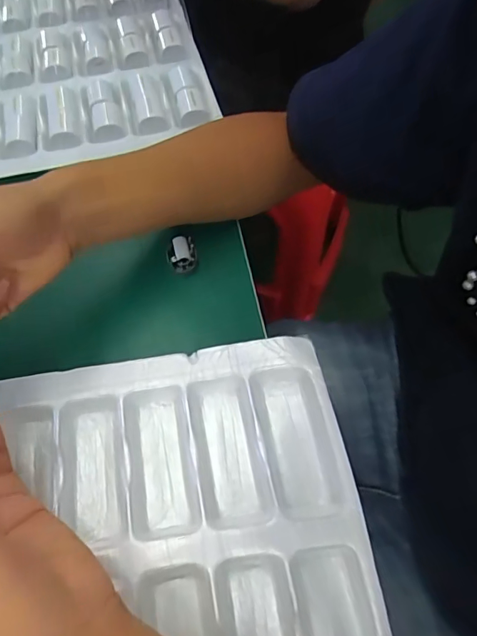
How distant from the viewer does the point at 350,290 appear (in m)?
1.23

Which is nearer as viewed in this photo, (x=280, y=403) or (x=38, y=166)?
(x=280, y=403)

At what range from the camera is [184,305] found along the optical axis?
0.43 meters

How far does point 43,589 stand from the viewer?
0.20 meters

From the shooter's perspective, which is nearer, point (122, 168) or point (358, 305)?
point (122, 168)

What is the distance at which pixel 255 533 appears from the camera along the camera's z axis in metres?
0.29

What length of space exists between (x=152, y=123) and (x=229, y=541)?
1.180ft

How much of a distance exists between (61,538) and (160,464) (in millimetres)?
86

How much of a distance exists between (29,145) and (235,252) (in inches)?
8.64

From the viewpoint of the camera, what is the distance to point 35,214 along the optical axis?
0.25 metres

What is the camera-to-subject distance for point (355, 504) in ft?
0.98

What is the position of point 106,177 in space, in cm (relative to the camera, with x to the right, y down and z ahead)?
(-8.9, -9.5, 29.8)

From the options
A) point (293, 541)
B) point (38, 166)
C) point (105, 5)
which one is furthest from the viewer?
point (105, 5)

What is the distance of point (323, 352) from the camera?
482 millimetres

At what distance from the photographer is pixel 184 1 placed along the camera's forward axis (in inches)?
19.30

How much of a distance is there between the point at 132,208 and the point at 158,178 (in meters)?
0.03

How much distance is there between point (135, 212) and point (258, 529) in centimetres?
21.6

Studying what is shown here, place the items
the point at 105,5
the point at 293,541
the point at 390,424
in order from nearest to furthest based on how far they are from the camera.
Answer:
the point at 293,541, the point at 390,424, the point at 105,5

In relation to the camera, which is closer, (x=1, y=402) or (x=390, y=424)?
(x=1, y=402)

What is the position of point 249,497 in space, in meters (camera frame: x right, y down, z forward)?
(0.005, 0.113, 0.308)

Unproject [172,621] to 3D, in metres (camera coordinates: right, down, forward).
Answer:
(-0.040, 0.174, 0.281)

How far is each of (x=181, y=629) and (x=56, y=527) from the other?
9.8 cm

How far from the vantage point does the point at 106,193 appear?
295 mm
